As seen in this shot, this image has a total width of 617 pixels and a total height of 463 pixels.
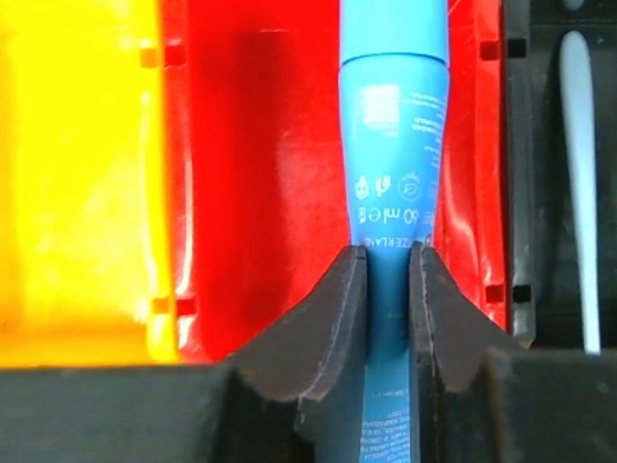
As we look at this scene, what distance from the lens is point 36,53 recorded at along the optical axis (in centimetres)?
29.2

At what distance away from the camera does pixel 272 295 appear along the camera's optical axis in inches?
11.76

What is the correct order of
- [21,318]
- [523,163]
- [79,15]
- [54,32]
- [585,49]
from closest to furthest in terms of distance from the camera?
[523,163]
[79,15]
[585,49]
[54,32]
[21,318]

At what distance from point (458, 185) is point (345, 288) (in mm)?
117

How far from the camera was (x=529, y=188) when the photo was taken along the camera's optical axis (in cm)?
20.7

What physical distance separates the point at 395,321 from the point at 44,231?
0.737 ft

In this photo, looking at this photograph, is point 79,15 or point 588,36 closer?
point 79,15

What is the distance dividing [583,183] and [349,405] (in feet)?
0.652

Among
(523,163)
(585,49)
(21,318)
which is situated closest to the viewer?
(523,163)

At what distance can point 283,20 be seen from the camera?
0.258 m

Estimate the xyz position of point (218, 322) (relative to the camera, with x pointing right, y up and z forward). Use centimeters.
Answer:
(-3.5, -3.6, 25.0)

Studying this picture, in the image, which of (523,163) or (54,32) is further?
(54,32)

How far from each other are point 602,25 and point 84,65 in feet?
0.822

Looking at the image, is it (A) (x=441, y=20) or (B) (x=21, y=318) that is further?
(B) (x=21, y=318)

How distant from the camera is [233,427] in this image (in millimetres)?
42

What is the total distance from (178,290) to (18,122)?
13.9cm

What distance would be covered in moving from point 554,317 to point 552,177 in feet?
0.230

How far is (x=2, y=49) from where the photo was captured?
29.1cm

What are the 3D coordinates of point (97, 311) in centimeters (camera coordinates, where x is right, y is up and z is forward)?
(-10.1, -3.8, 30.6)

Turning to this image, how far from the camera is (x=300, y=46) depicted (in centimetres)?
28.1

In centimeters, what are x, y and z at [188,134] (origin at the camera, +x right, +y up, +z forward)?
(-4.2, 3.5, 21.8)

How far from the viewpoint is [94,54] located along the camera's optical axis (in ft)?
0.952

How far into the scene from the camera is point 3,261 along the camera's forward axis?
0.305 metres
